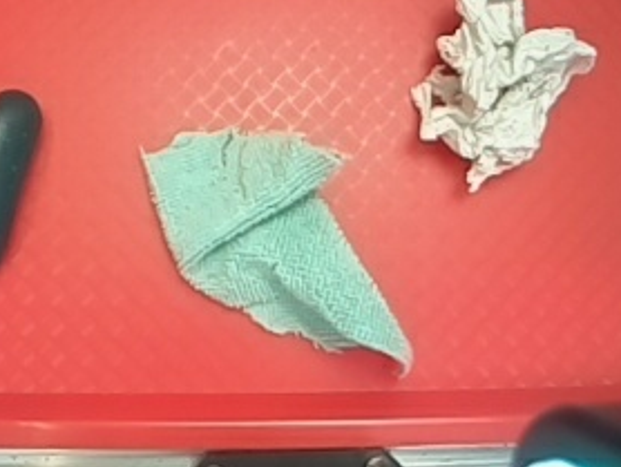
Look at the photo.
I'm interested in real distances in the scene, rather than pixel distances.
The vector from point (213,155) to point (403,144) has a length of 7.5 centimetres.
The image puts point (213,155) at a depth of 28.0 centimetres.
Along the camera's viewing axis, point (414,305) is 29.0 centimetres out.
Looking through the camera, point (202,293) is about 28.1 centimetres away.
